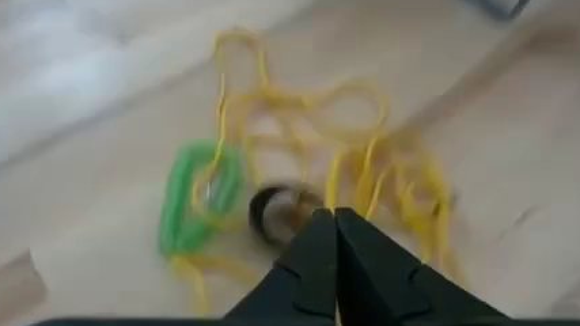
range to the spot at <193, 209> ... 195 mm
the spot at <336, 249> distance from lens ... 83 mm
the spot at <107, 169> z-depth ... 210 mm
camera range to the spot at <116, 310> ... 178 mm
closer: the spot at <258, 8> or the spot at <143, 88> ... the spot at <143, 88>
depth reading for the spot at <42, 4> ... 263 mm
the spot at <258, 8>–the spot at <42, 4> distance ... 131 mm
